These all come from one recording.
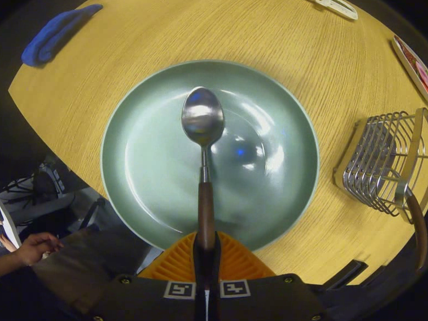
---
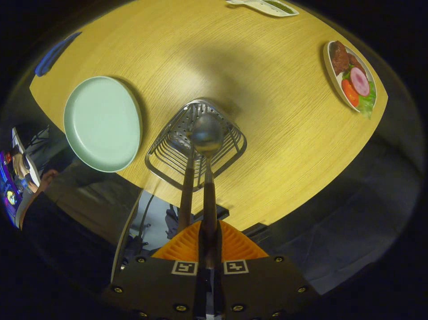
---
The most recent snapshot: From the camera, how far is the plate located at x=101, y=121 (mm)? 203 millimeters.
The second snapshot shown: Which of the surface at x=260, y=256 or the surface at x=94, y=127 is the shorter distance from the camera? The surface at x=260, y=256.
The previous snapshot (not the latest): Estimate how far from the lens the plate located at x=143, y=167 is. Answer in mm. 156 millimeters.
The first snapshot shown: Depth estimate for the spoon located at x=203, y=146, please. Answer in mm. 148 millimeters.
